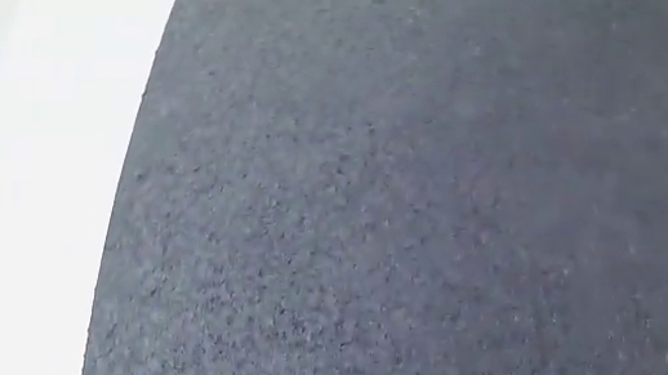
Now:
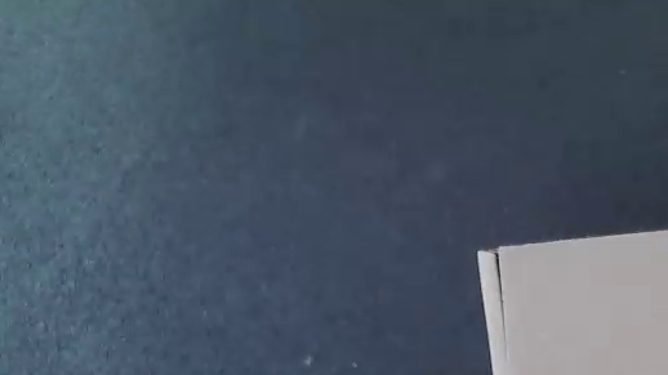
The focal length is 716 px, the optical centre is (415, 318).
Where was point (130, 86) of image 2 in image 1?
out of view
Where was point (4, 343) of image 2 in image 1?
[229, 224]
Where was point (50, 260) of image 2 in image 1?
[327, 140]
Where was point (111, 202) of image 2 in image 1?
[431, 94]
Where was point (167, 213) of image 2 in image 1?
[510, 126]
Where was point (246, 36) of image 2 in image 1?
out of view
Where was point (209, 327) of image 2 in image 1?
[549, 280]
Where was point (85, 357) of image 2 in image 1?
[353, 271]
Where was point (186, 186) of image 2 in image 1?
[541, 102]
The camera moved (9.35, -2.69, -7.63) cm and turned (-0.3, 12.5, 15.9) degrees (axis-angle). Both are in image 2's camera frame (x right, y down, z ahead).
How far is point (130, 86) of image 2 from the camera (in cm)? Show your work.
Same point in image 1: out of view, so can't triangulate
Depth ~ 42.1 cm
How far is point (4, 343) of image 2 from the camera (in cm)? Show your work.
Same point in image 1: (229, 224)
Lens distortion: too large to triangulate
Depth ~ 38.5 cm
